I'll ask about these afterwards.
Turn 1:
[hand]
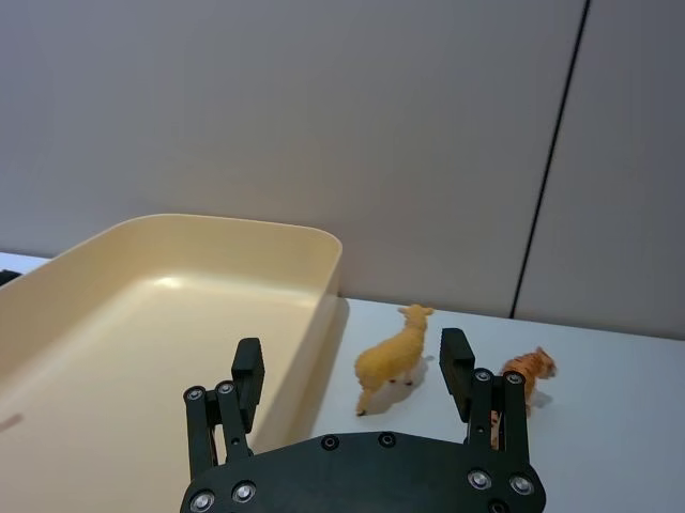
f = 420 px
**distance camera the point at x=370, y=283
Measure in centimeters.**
47.2

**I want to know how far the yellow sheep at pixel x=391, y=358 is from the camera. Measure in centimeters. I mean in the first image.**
32.2

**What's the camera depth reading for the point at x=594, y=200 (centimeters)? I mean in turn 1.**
39.4

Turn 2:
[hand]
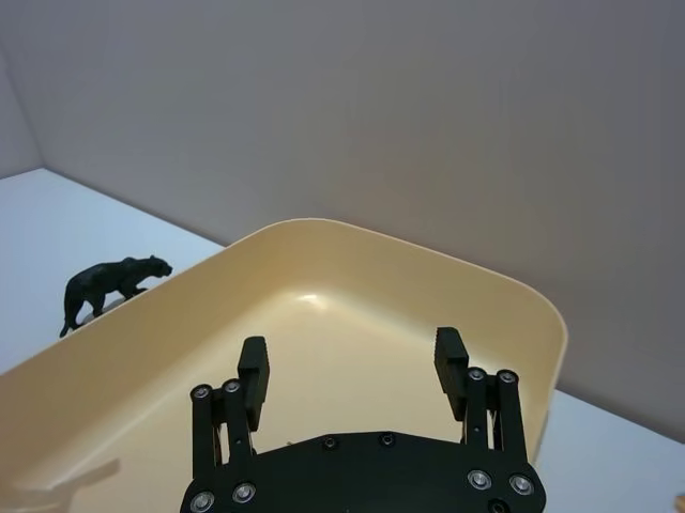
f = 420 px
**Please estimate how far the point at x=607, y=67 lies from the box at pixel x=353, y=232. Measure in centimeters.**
20.0

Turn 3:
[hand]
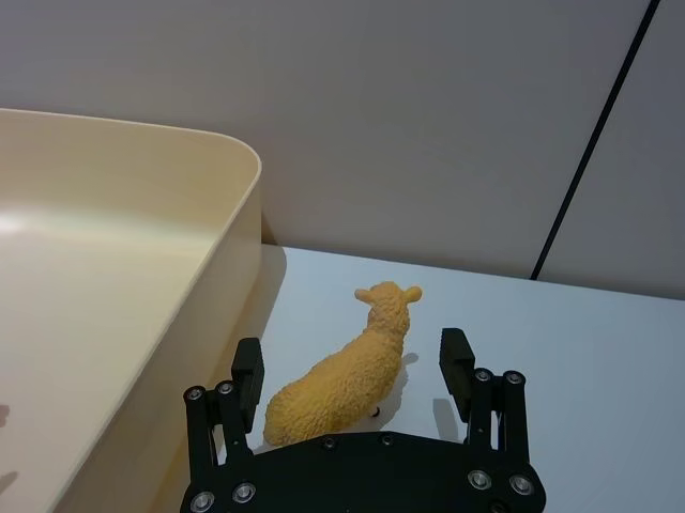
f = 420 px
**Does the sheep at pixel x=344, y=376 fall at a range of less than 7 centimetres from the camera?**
no

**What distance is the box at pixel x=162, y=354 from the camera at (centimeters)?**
15.5

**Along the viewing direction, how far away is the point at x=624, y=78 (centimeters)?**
22.1

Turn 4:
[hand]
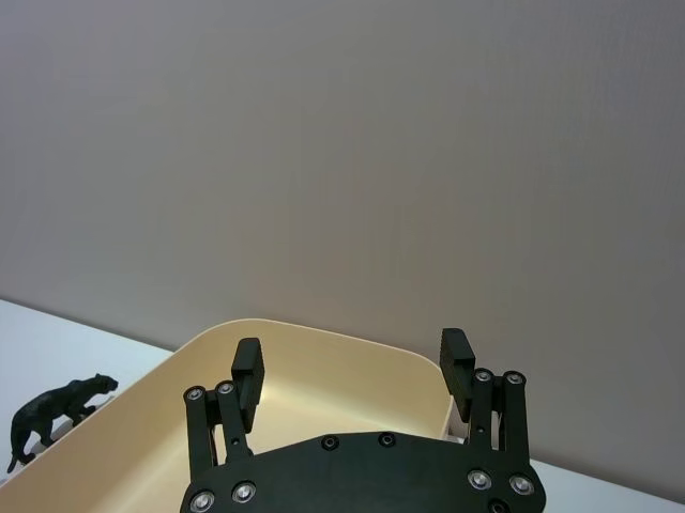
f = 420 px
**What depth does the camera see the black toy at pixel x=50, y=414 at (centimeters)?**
37.4

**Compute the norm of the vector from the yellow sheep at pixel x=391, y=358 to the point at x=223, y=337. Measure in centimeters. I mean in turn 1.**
17.4

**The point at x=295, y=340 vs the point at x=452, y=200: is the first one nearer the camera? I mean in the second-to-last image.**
yes

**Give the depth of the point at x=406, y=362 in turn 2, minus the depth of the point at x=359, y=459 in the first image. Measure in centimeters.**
22.8

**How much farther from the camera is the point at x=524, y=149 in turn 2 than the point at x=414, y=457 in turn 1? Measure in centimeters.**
15.6

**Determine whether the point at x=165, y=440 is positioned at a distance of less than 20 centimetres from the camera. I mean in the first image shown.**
no

